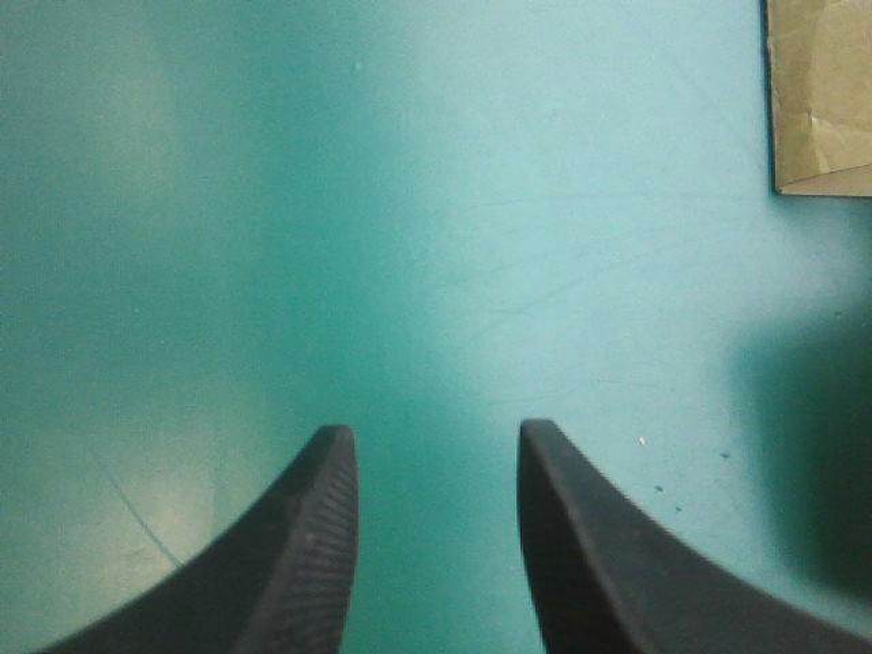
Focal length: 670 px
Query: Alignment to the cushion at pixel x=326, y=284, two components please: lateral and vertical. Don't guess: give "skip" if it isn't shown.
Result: skip
